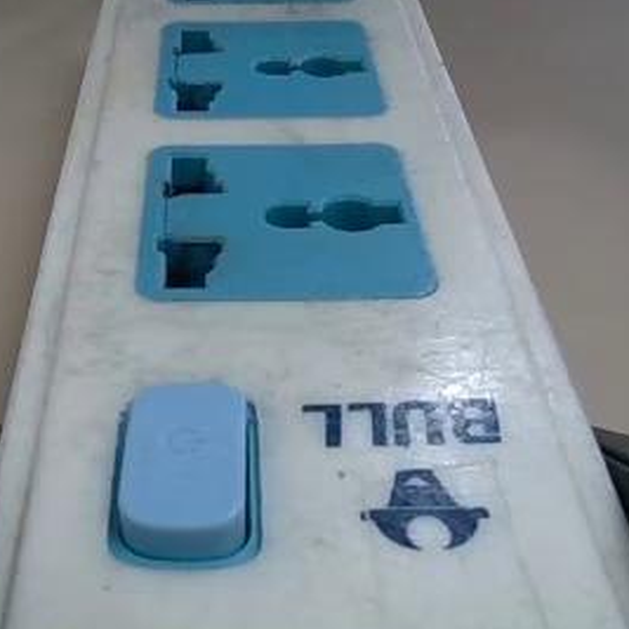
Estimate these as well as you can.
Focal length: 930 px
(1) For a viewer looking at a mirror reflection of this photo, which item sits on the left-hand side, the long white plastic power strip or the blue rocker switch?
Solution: the long white plastic power strip
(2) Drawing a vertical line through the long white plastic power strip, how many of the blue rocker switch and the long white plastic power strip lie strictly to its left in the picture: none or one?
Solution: one
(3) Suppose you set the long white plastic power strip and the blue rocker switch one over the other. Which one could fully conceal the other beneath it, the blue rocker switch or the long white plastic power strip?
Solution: the long white plastic power strip
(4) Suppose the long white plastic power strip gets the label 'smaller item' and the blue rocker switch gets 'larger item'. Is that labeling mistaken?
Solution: yes
